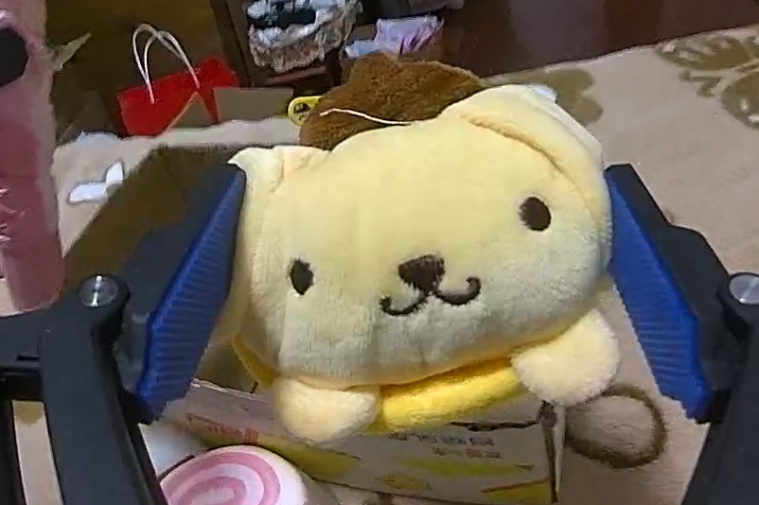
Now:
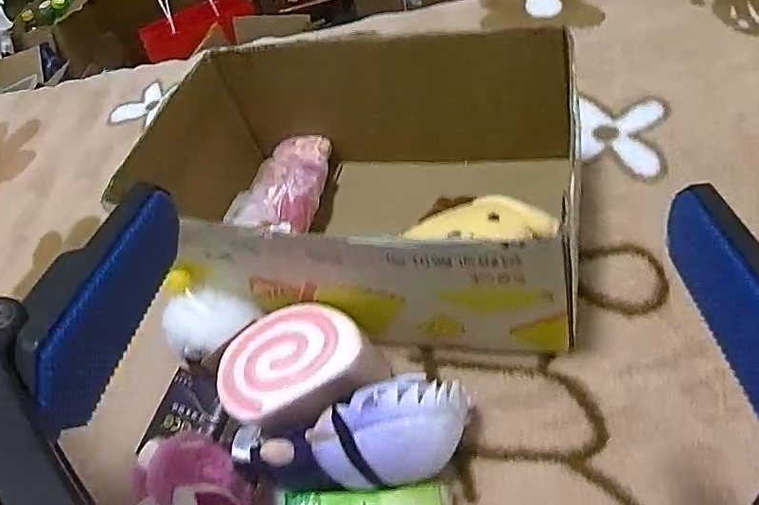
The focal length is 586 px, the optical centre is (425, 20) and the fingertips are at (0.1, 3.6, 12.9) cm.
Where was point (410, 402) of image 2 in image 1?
out of view
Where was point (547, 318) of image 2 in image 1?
[525, 483]
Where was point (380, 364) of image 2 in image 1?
out of view
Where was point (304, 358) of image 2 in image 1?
out of view
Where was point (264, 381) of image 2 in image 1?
out of view
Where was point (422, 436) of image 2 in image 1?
out of view
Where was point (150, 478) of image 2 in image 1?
out of view
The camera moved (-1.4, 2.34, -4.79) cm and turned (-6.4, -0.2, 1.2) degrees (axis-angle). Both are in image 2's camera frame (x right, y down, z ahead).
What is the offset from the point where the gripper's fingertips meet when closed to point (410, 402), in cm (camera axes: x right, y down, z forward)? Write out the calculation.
Same point in image 1: out of view, so can't triangulate
Depth by eye ≈ 20.4 cm
Right of the camera ≈ -0.6 cm
Down from the camera ≈ 15.8 cm
From the fingertips = (right, down, depth) - fingertips = (-0.6, 15.8, 20.4) - (0.1, 3.6, 12.9) = (-0.7, 12.2, 7.5) cm
Would closing now pinch that exact spot? no
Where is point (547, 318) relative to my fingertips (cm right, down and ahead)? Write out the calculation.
Same point in image 1: (525, 483)
Lens distortion: too large to triangulate
Depth by eye ≈ 24.5 cm
Right of the camera ≈ 5.7 cm
Down from the camera ≈ 14.0 cm
From the fingertips = (right, down, depth) - fingertips = (5.7, 14.0, 24.5) - (0.1, 3.6, 12.9) = (5.6, 10.4, 11.6) cm
Would closing now pinch that exact spot? no
